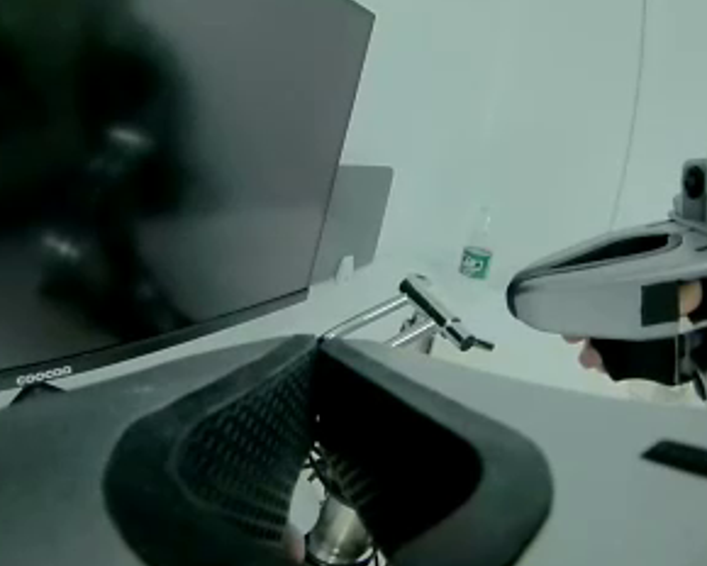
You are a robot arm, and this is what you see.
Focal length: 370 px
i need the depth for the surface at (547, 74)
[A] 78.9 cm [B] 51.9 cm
[A] 78.9 cm
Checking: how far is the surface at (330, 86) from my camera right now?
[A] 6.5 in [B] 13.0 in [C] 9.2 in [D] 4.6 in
[B] 13.0 in
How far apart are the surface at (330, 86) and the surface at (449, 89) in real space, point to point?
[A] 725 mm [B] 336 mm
[A] 725 mm
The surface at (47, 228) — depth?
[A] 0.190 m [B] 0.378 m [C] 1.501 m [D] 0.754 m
[A] 0.190 m
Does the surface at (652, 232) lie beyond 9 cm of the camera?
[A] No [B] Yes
[B] Yes
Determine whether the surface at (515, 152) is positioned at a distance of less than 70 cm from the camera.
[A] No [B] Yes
[A] No
